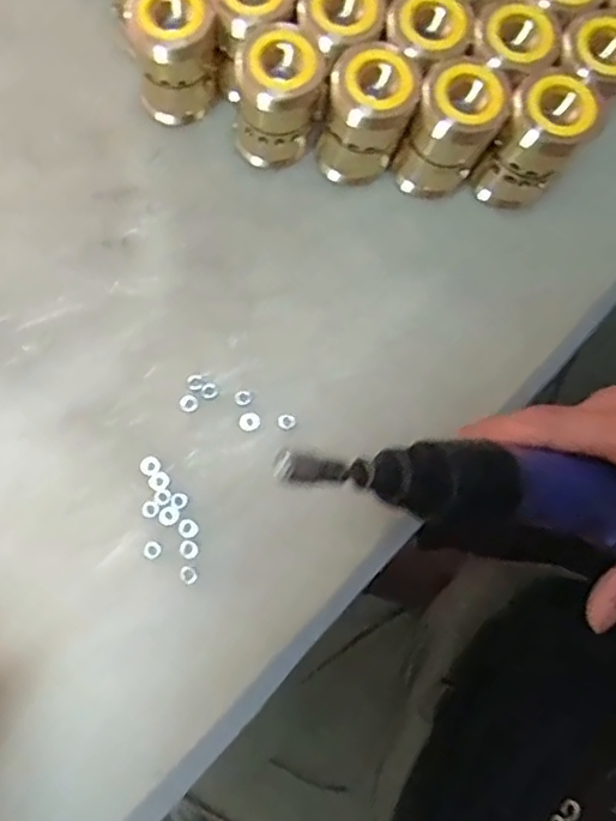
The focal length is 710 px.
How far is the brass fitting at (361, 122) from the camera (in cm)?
36.0
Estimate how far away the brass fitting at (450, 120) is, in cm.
36.0
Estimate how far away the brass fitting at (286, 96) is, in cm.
36.1
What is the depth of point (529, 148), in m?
0.34
